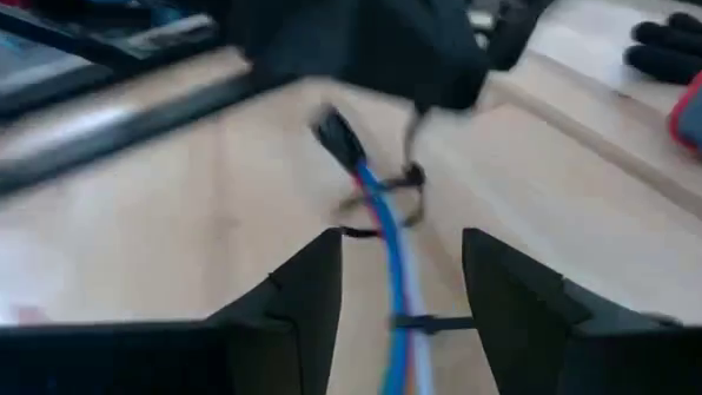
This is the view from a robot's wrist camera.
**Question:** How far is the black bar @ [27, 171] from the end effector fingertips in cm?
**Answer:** 37.6 centimetres.

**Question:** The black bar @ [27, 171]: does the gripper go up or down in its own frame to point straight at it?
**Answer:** Down.

